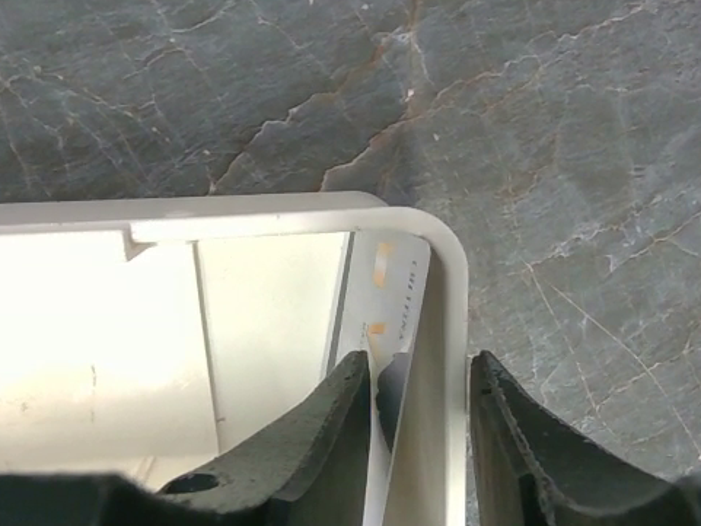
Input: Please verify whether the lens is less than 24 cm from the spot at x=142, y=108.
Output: Yes.
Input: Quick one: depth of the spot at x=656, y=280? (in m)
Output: 0.202 m.
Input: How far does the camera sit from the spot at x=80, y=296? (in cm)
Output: 18.7 cm.
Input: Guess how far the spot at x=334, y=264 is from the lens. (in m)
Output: 0.188 m.
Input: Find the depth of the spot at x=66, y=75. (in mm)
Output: 183 mm.
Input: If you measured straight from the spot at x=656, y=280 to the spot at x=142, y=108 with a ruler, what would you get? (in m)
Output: 0.169 m.
